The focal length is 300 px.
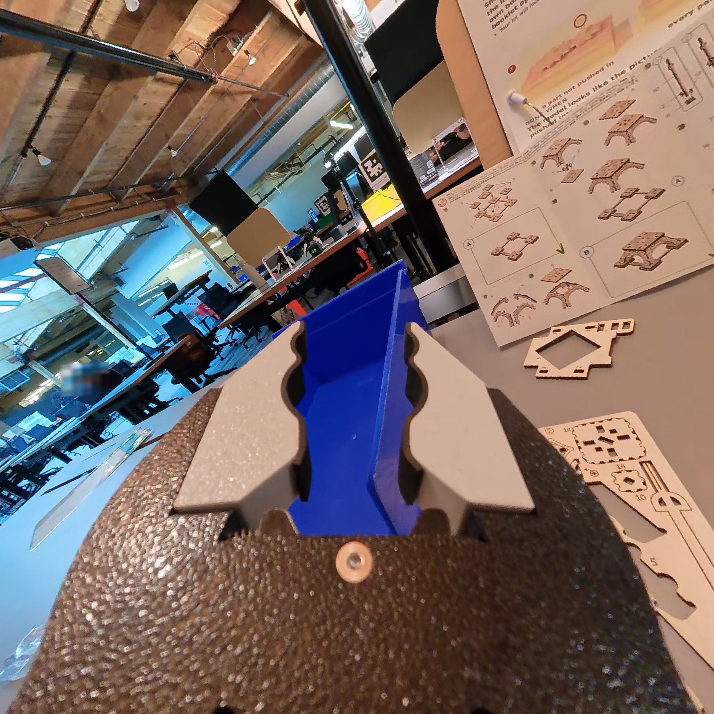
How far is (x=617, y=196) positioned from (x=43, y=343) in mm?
7146

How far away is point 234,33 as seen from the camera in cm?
408.9

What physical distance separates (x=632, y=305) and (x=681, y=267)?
39 millimetres

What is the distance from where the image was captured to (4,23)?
2.017 meters

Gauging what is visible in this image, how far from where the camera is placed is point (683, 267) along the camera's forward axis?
0.227 m

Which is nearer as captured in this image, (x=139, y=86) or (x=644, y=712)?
(x=644, y=712)

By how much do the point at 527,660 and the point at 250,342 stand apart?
16.739 feet

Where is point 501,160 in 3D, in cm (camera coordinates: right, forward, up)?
(14.6, 30.3, 19.9)

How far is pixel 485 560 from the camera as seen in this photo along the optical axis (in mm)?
51

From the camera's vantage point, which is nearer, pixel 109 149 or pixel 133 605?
pixel 133 605

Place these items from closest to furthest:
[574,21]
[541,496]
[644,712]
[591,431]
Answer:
[644,712] → [541,496] → [591,431] → [574,21]

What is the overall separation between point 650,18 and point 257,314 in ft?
6.601

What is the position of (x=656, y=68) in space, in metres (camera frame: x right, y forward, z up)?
(0.227, 0.227, 0.218)

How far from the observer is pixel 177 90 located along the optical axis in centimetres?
456.1

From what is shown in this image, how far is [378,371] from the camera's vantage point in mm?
380

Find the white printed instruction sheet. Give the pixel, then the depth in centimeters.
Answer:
[602,216], 24.9 centimeters

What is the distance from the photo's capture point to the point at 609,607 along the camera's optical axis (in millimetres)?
48

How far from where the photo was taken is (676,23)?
23.0 centimetres
